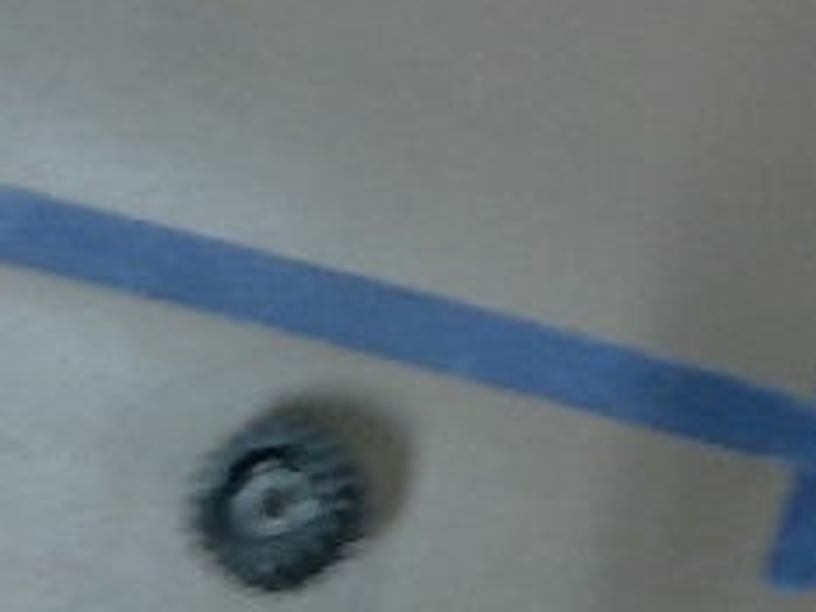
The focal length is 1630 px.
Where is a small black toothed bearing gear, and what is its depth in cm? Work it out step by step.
Position in the image: (281, 487)
Edge pixels: (220, 561), (339, 442)
Size in the image = sqrt((339 - 220)**2 + (561 - 442)**2) = 168 px
True size ~ 2.3 cm
Distance from the camera = focal length * true size / size in the image = 1630 * 2.3 / 168 = 22.3 cm
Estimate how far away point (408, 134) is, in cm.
21.5
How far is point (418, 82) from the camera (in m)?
0.214
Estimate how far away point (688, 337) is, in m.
0.220
